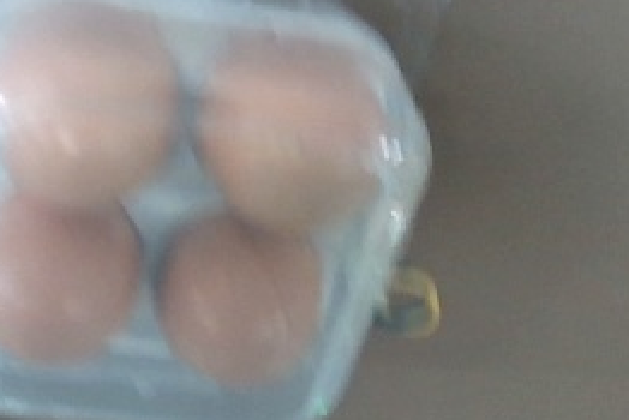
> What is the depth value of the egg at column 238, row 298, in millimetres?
About 216 millimetres.
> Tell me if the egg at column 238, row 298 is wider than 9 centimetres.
No.
